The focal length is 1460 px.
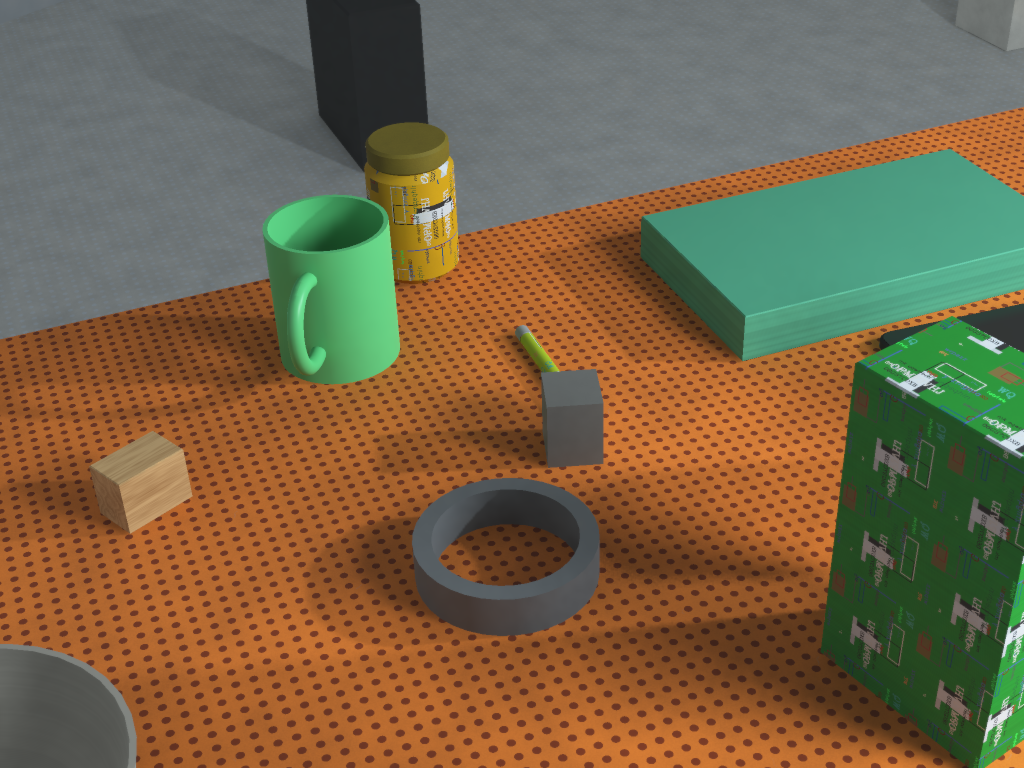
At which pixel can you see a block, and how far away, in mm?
(572, 418), 811 mm

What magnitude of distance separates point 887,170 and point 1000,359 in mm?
476

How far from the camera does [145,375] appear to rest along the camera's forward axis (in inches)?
36.30

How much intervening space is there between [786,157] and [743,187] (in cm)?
157.5

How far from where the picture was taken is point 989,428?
565mm

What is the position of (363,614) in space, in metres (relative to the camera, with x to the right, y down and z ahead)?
(-0.075, 0.116, 0.734)

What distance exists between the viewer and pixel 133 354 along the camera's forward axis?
0.943 metres

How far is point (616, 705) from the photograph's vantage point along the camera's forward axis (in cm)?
67.8

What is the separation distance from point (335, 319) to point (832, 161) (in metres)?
0.465

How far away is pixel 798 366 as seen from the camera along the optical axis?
0.906m

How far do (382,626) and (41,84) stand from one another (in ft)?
8.500

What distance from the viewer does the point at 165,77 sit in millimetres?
3042

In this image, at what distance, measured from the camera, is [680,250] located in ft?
3.166

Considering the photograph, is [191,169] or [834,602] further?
[191,169]

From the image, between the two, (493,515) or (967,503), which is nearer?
(967,503)

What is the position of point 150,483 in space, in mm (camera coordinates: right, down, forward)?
(-196, 54, 790)

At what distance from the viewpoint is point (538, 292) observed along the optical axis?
99.1 cm

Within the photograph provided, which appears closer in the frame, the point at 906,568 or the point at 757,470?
the point at 906,568
